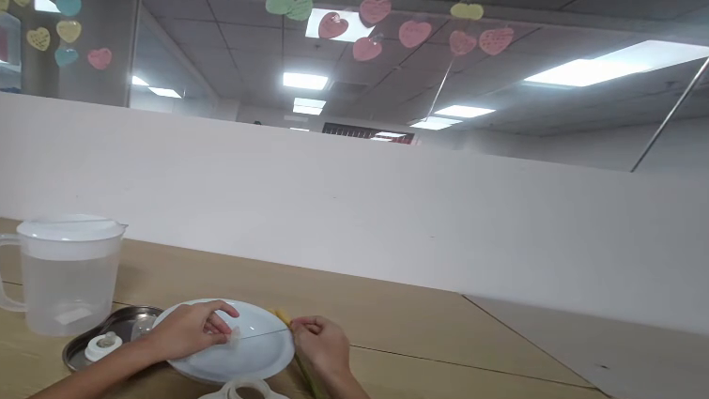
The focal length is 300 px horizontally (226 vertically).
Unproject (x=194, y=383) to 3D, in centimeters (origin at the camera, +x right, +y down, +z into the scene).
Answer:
(-19.2, 31.6, 31.4)

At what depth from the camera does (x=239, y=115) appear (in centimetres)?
493.4

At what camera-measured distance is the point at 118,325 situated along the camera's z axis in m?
0.367

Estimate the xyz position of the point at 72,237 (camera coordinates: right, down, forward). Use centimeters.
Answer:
(-36.4, 6.1, 29.4)

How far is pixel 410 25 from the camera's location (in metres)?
0.866

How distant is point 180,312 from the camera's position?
0.273 m

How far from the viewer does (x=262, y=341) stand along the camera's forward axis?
407mm

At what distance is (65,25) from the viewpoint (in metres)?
0.639

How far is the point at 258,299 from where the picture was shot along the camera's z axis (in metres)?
0.664

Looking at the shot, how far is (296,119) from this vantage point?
584.8cm

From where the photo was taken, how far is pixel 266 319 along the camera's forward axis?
1.424 ft
